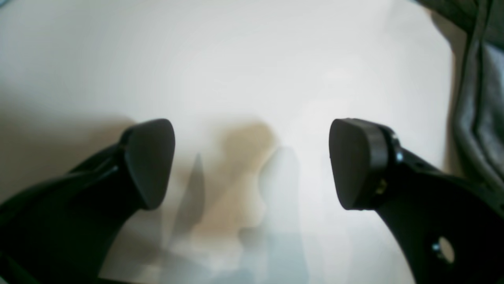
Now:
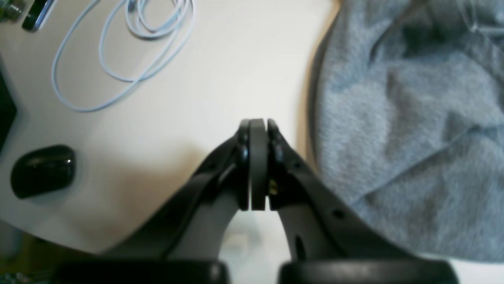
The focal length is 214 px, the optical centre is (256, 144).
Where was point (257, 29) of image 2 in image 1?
out of view
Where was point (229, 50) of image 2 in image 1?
out of view
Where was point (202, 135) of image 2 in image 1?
[144, 66]
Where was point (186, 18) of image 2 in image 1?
out of view
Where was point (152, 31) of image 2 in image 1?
out of view
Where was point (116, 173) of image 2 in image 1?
out of view
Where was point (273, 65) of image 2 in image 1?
out of view
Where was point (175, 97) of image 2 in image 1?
out of view
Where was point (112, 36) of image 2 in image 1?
out of view
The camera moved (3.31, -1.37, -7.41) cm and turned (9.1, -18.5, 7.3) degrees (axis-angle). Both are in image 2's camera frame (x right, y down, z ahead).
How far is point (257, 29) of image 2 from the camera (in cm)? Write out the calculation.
In image 1: out of view, so can't triangulate
Depth by eye ≈ 26.6 cm
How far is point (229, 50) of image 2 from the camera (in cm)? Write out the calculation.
In image 1: out of view, so can't triangulate
Depth by eye ≈ 27.3 cm
